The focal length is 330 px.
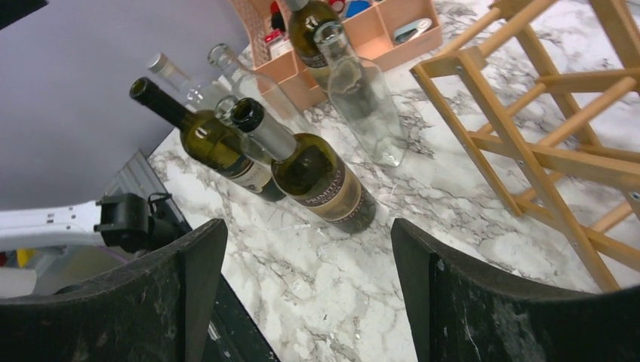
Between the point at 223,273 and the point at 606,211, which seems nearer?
the point at 606,211

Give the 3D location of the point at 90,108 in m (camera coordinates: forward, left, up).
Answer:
(0.688, 0.491, 0.159)

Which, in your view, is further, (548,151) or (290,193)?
(290,193)

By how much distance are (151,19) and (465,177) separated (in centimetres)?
67.8

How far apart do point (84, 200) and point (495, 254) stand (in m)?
0.882

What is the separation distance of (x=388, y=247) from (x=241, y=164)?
9.53 inches

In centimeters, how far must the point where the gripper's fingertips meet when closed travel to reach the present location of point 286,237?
41.0

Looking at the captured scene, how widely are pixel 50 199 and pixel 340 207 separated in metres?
0.726

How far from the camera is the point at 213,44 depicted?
778mm

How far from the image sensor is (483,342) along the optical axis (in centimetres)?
6.6

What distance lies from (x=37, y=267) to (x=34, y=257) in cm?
3.7

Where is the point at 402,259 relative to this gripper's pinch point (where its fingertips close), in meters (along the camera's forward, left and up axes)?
(-0.020, -0.037, -0.011)

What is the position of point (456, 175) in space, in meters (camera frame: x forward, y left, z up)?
(0.471, -0.195, 0.011)

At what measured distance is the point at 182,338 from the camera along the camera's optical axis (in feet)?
0.326

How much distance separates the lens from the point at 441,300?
0.288 ft

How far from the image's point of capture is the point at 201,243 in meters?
0.116

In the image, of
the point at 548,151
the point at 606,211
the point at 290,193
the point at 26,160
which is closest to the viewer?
the point at 548,151

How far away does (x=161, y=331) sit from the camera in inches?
3.43

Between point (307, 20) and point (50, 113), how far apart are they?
582 mm

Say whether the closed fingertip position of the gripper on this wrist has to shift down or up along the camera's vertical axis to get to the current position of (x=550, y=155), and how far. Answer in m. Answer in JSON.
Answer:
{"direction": "up", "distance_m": 0.041}

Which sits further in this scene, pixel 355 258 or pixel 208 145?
pixel 355 258

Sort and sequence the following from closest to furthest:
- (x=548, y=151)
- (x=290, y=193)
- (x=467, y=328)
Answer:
(x=467, y=328) < (x=548, y=151) < (x=290, y=193)

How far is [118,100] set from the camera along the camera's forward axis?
0.715 metres

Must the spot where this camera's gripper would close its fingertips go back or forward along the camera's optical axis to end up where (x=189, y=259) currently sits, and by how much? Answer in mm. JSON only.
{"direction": "back", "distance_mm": 44}

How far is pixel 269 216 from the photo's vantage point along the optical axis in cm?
57.9

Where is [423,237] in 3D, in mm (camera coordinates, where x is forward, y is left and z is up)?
(116, -36, -19)

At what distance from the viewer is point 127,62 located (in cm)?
68.4
